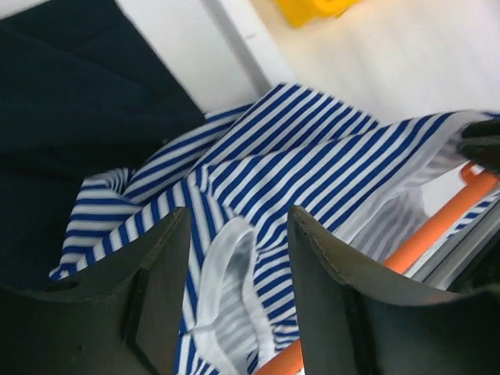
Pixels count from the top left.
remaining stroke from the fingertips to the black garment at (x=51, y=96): 12.2 cm
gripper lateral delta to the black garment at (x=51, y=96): 13.1 cm left
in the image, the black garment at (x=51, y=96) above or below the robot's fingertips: above
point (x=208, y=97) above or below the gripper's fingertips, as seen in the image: above
